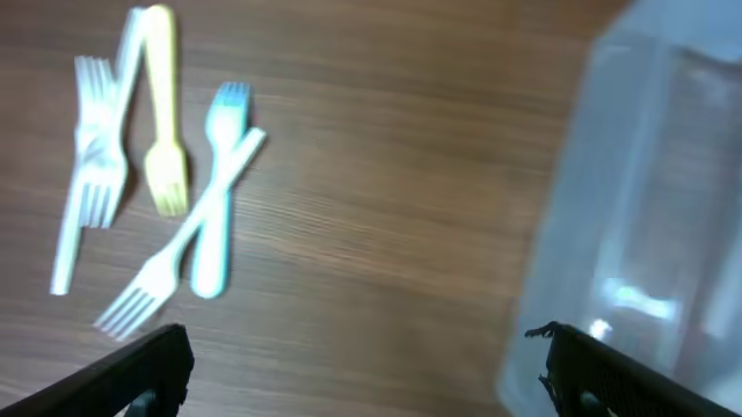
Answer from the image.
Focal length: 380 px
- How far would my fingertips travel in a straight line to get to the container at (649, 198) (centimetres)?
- 28.3 cm
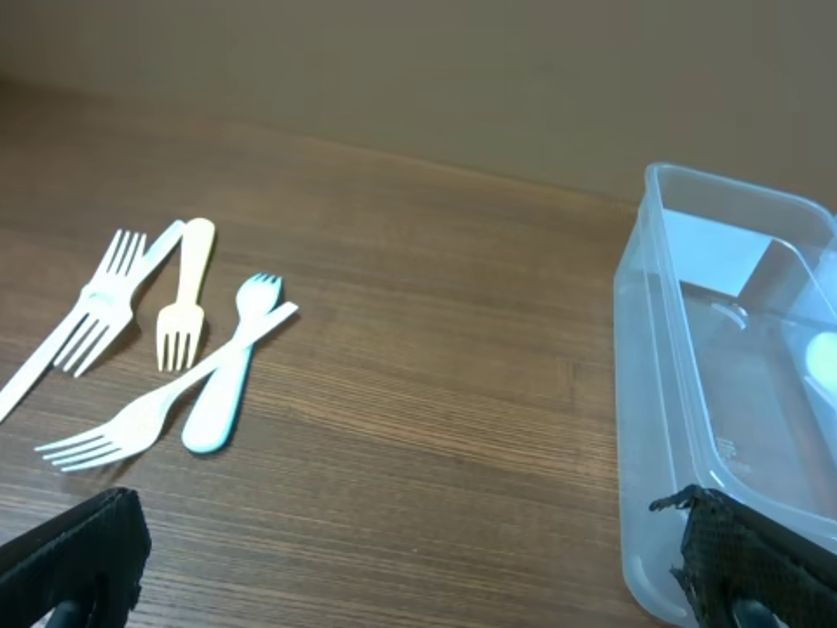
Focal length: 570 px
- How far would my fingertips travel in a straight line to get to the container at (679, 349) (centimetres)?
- 19.3 cm
